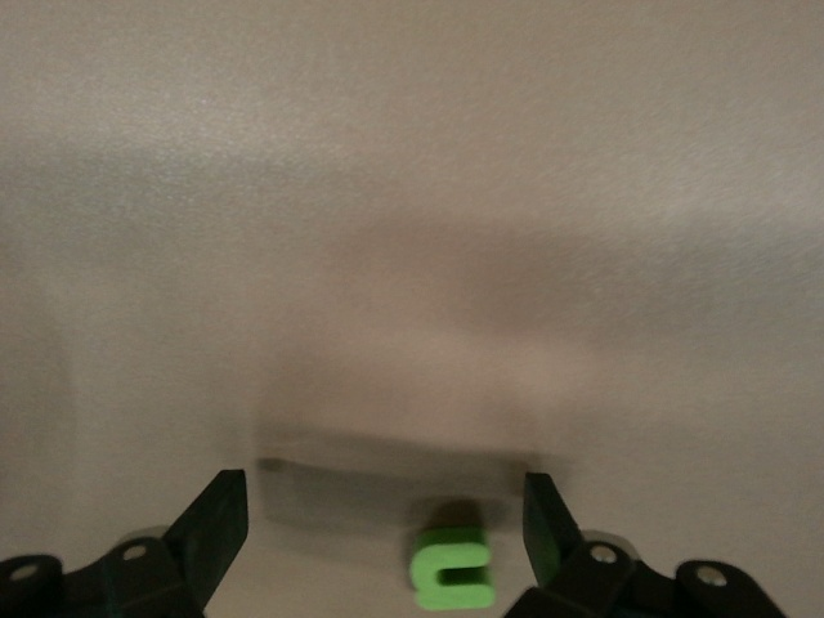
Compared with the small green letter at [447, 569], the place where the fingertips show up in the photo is higher.
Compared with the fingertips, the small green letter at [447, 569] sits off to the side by 2 centimetres to the right.
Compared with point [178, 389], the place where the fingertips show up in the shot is lower.
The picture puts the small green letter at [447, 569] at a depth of 16 centimetres.
